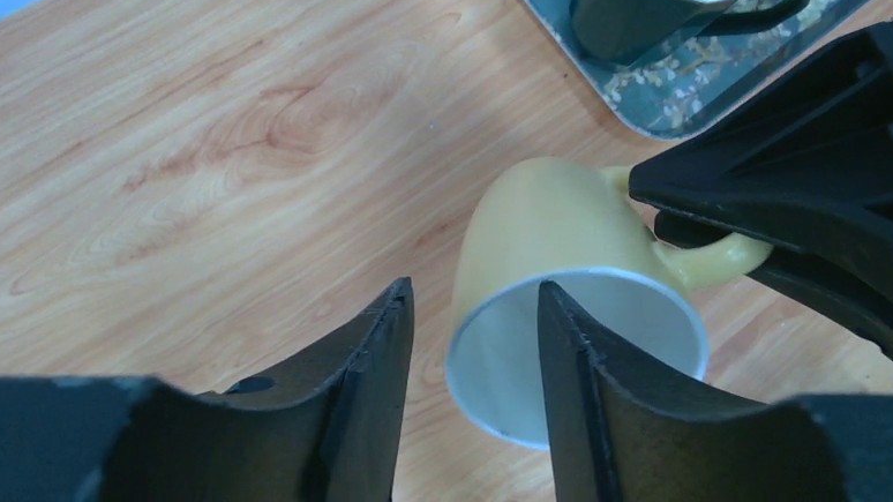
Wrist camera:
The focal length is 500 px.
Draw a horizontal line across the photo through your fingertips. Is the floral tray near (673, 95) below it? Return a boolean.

False.

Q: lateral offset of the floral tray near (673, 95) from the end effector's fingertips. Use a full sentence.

The lateral shift required before the jaws line up with the floral tray is 5.2 inches to the right.

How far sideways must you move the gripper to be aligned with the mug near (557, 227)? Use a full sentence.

Laterally, the mug near (557, 227) lies away from the gripper tips by 1.0 inches to the right.

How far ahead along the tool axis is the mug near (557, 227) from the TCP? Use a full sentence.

The along-axis distance from the fingertips to the mug near (557, 227) works out to 0.6 inches.

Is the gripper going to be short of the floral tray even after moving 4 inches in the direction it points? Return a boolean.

True

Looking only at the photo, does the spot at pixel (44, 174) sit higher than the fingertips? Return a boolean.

True.

